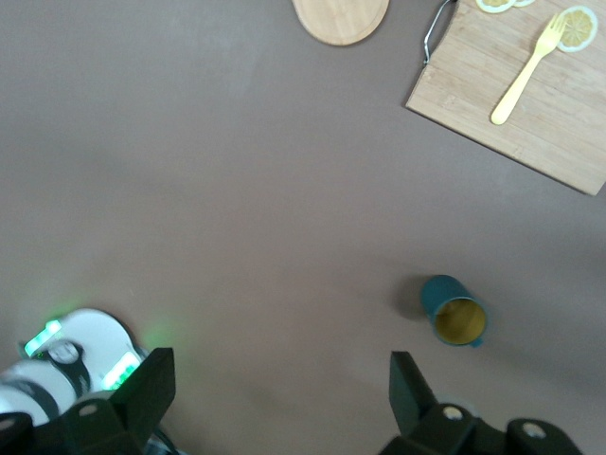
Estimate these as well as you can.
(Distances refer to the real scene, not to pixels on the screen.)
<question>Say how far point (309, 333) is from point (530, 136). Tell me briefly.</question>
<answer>About 48.8 cm apart.</answer>
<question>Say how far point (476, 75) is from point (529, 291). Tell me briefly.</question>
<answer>About 37.3 cm apart.</answer>
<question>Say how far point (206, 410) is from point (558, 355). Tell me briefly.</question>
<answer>About 67.6 cm apart.</answer>
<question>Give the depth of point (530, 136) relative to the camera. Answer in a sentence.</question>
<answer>It's 55.2 cm away.</answer>
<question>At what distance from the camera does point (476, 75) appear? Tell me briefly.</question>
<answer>Approximately 53.5 cm.</answer>
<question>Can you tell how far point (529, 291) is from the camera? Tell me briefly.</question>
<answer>Roughly 63.1 cm.</answer>
